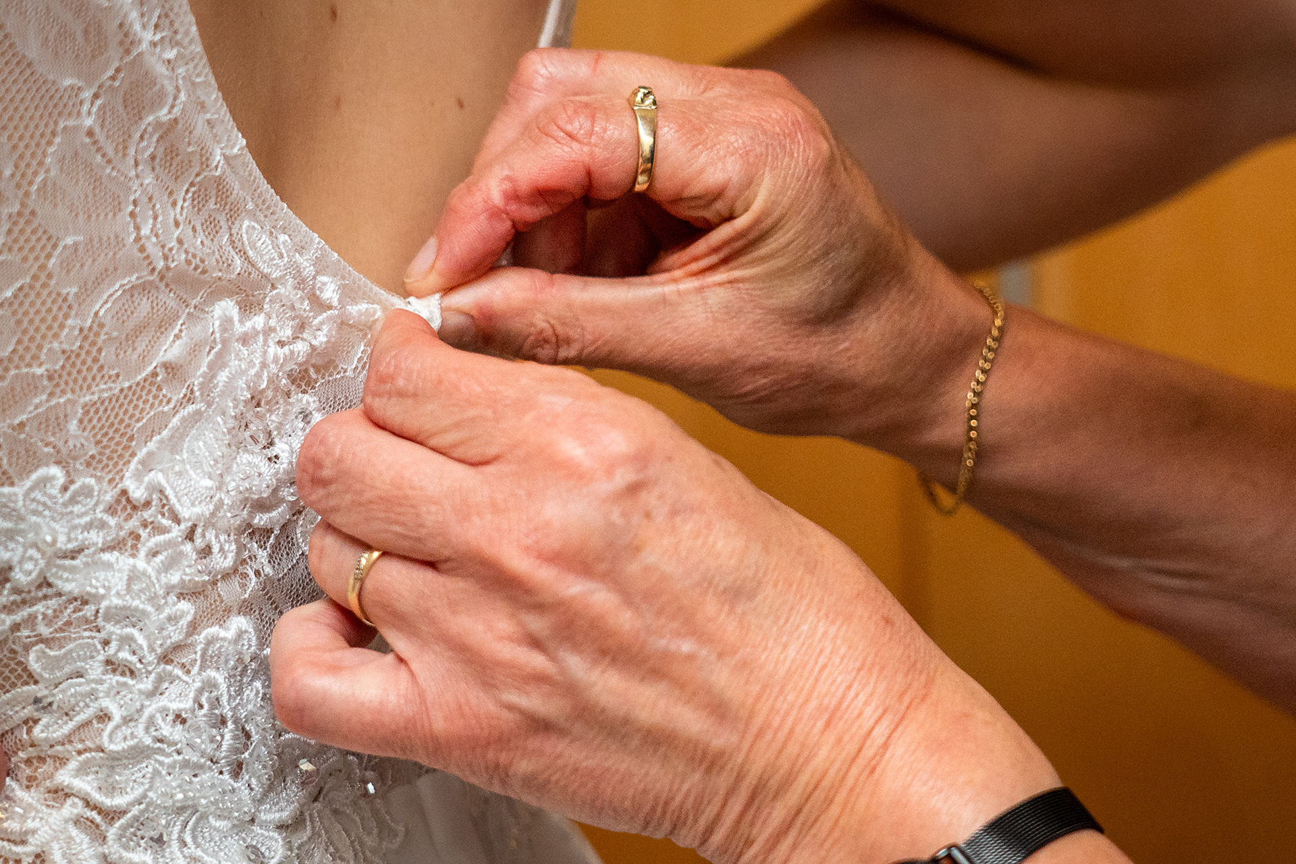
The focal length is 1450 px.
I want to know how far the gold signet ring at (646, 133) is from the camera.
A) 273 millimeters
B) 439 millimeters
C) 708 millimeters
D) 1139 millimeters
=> A
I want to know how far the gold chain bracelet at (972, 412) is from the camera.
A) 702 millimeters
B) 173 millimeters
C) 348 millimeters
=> C
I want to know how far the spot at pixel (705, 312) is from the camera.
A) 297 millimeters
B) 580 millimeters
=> A
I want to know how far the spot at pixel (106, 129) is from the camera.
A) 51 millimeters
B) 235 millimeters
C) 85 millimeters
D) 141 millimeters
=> B
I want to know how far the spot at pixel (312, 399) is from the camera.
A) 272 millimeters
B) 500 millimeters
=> A
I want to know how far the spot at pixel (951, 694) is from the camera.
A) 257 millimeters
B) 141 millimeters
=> A
